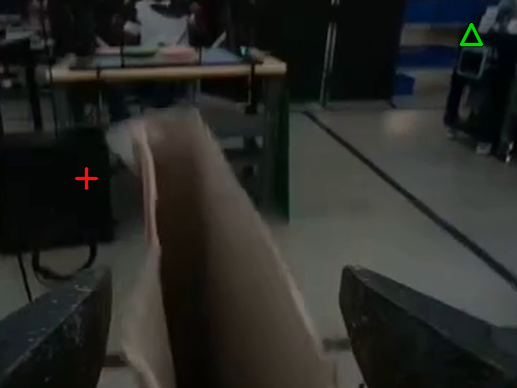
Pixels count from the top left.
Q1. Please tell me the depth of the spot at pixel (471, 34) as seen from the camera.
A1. Depth: 4.07 m.

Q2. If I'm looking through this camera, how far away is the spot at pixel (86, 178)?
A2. About 2.20 m from the camera.

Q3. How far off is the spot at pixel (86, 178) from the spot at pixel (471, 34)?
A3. It's about 3.39 m.

